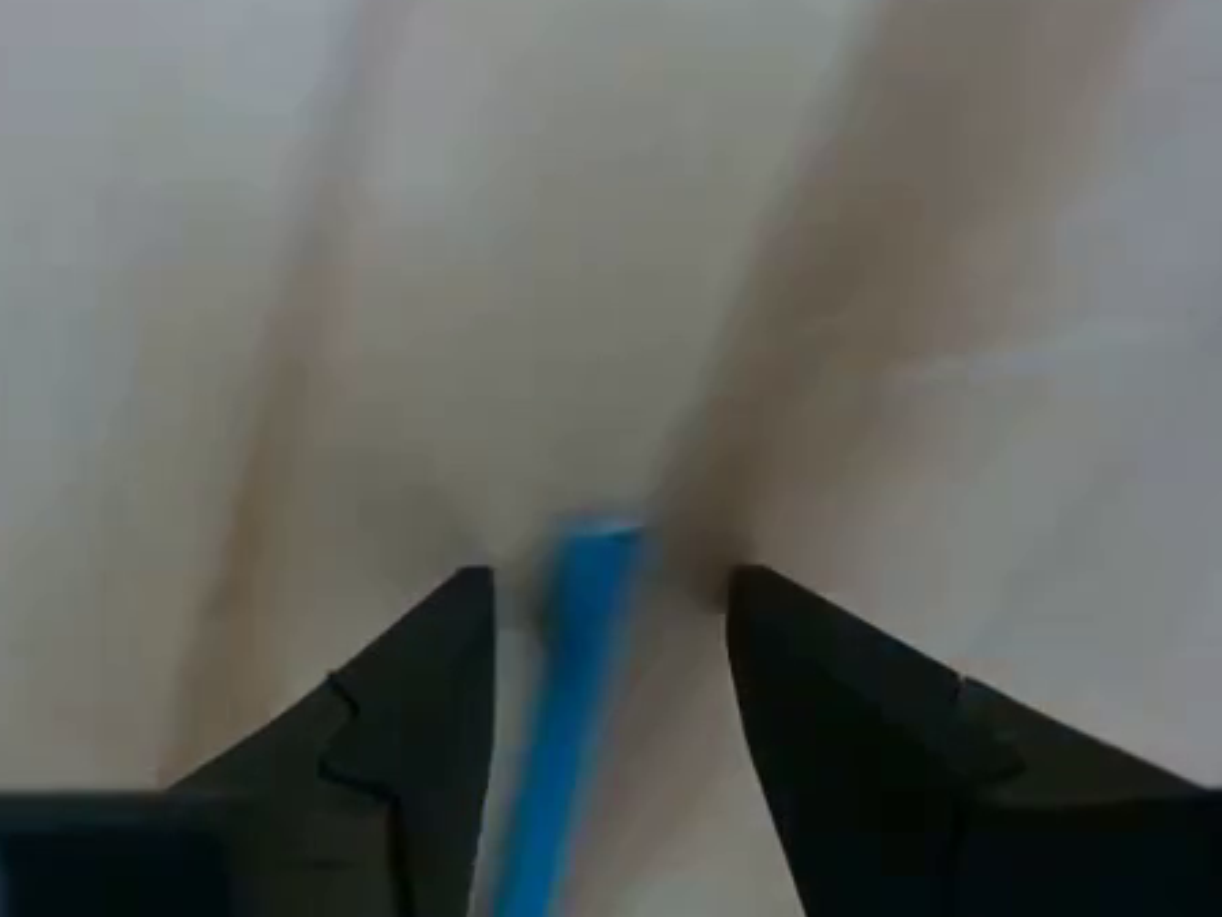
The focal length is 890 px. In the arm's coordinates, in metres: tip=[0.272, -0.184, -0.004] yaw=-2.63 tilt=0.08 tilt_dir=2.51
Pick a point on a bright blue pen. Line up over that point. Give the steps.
Bright blue pen: at (574, 710)
Where the gripper would land: (618, 599)
Error right in the picture ≈ -0.005 m
Error up in the picture ≈ -0.018 m
Picture right, in the arm's axes = (cos(yaw), sin(yaw)) = (cos(-2.63), sin(-2.63)) = (-0.872, -0.490)
Picture up, in the arm's axes = (-sin(yaw), cos(yaw)) = (0.490, -0.872)
Move = error right × picture right + error up × picture up = -0.005 × (-0.872, -0.490) + (-0.018) × (0.490, -0.872) = (-0.004, 0.018) m
New position = tip + move = (0.272, -0.184) + (-0.004, 0.018) = (0.268, -0.166) m
Length of the move = √((-0.004)² + 0.018²) = 0.018 m
Lined up already (within 0.02 m)? 0.018 < 0.02, so yes
